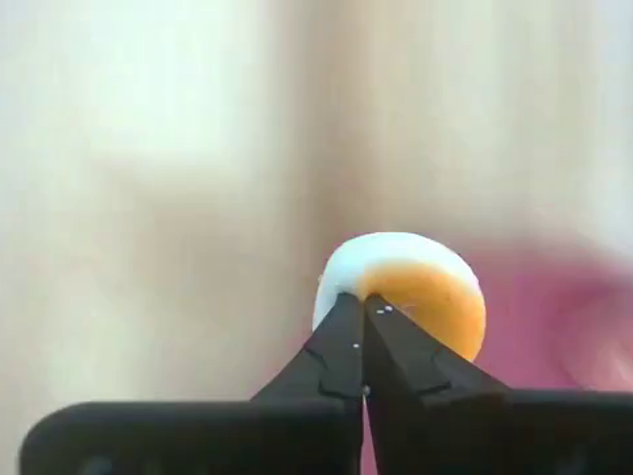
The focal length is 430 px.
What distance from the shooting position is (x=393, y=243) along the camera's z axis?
0.380 feet

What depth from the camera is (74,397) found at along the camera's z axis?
0.555 ft

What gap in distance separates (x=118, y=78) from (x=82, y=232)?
59 millimetres

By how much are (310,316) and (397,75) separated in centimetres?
9.8

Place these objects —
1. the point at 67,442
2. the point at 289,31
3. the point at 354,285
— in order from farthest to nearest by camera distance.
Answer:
the point at 289,31
the point at 354,285
the point at 67,442

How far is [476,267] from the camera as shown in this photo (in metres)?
0.169

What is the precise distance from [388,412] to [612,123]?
156 mm

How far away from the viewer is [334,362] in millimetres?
69

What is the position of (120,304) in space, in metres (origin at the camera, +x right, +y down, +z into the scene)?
(-0.076, 0.026, 0.166)

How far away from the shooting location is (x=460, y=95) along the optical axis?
16.3cm

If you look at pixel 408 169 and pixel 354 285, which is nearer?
pixel 354 285

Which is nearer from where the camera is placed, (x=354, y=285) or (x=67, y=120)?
(x=354, y=285)

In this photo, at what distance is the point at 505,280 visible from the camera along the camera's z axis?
0.170 meters

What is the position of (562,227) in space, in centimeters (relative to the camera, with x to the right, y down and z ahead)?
(9.7, -0.4, 16.9)

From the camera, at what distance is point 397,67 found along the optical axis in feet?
0.530

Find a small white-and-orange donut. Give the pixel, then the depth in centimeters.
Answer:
[404, 292], 11.4 centimeters

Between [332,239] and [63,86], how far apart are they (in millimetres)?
115

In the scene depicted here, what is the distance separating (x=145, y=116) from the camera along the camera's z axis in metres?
0.161
